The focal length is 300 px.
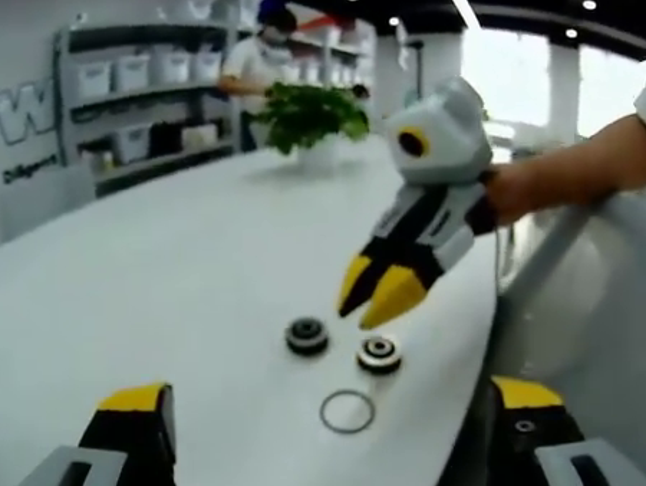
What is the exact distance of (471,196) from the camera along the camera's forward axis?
200 mm

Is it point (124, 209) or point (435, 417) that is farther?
point (124, 209)

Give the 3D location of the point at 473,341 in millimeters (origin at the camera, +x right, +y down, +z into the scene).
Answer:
(160, 105, 286)

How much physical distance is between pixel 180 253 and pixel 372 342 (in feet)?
1.220

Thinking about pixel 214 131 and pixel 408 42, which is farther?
pixel 214 131

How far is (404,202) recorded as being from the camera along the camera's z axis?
9.90 inches

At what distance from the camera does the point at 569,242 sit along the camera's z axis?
267 millimetres

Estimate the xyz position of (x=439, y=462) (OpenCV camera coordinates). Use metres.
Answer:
(0.088, 0.164, 0.174)

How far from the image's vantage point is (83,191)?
912mm

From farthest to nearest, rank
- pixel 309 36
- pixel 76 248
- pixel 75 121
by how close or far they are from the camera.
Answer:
pixel 309 36 > pixel 75 121 > pixel 76 248

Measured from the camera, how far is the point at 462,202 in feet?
0.660

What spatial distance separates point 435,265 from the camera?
193mm

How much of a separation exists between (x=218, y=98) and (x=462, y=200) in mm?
3097

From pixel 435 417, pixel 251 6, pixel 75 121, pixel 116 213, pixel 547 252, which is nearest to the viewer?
pixel 435 417

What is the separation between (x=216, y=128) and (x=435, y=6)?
4020 millimetres

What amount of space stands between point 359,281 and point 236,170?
97.8cm

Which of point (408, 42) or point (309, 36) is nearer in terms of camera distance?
point (408, 42)

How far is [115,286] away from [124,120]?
2425mm

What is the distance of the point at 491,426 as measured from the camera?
0.080 metres

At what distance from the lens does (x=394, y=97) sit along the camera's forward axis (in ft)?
15.011

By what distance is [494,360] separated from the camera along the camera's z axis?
0.285 m

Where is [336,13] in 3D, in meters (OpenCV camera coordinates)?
(0.199, -3.337, 3.540)

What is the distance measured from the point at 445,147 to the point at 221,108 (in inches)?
123.60
